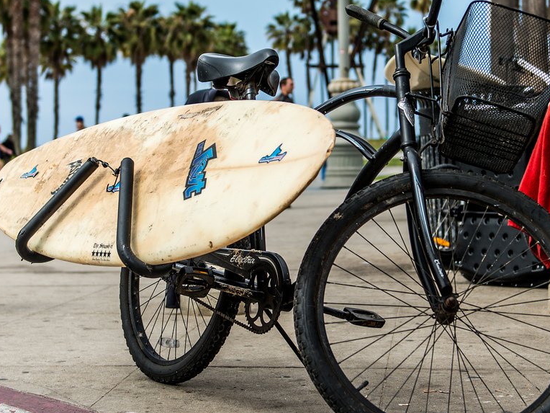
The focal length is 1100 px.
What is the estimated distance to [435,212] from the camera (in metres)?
3.89

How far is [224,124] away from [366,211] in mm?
681

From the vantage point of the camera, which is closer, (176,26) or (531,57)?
(531,57)

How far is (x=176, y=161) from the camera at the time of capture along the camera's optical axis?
386 centimetres

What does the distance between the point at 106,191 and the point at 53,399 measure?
835 millimetres

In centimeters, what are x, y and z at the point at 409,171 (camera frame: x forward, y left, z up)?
(347, -43, 11)

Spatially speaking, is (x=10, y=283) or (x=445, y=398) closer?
(x=445, y=398)

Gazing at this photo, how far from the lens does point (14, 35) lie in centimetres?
4846

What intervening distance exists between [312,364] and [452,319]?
1.58 ft

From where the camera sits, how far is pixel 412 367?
4696 millimetres

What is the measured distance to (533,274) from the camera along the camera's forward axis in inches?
269

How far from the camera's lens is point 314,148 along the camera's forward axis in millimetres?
3381

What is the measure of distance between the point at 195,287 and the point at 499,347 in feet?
5.41

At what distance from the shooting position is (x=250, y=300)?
3.80m

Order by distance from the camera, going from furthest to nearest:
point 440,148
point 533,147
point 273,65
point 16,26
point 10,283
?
point 16,26 → point 10,283 → point 533,147 → point 273,65 → point 440,148

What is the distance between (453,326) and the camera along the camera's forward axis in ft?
12.0

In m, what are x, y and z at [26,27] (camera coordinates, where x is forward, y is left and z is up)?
(52.09, 11.56, 8.39)

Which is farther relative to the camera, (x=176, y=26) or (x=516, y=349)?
(x=176, y=26)

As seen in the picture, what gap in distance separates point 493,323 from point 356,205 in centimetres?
236

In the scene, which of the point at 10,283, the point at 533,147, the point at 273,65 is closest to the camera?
the point at 273,65

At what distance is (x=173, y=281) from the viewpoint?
4127 mm

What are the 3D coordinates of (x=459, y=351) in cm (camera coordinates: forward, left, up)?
(359, -61, -48)

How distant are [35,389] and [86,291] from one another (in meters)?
3.27
